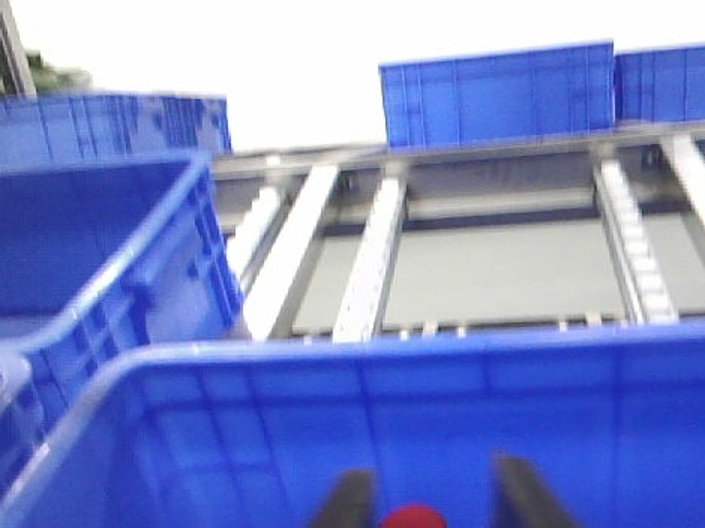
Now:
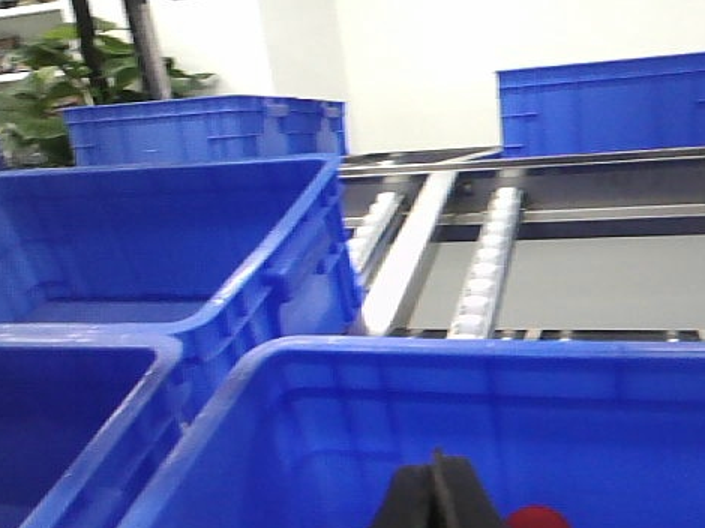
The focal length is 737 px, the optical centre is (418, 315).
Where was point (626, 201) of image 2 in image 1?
[507, 192]
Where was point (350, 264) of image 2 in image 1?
[228, 266]
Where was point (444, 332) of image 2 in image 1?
[329, 331]
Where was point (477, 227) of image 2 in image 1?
[362, 223]
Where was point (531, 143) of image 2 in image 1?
[414, 137]
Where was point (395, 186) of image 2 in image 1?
[277, 183]
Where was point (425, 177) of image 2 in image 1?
[307, 174]
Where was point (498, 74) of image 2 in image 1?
[382, 69]
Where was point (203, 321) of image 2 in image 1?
[56, 338]
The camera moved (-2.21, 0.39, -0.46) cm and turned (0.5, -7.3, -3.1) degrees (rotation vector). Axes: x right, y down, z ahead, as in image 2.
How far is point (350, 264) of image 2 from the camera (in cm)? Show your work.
Match in image 1: (228, 266)
Lens distortion: small
With the camera's turn undone = (228, 266) rotated by (-0.5, 7.3, 3.1) degrees = (328, 266)
Shift in x = 328 - 350 = -22 px
Pixels from centre = 328 - 418 = -90 px
Depth = (focal length × move right - pixels from centre × move ahead) / shift = (737 × (-2.21) - (-90) × (-0.46)) / (-22) = (-1628.77 - 41.4) / (-22) = -1670.17 / (-22) = 75.9 cm
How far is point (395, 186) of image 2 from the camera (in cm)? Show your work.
Match in image 1: (277, 183)
Lens distortion: small
With the camera's turn undone = (277, 183) rotated by (-0.5, 7.3, 3.1) degrees = (380, 187)
Shift in x = 380 - 395 = -15 px
Pixels from centre = 380 - 418 = -38 px
Depth = (focal length × move right - pixels from centre × move ahead) / shift = (737 × (-2.21) - (-38) × (-0.46)) / (-15) = (-1628.77 - 17.48) / (-15) = -1646.25 / (-15) = 109.8 cm
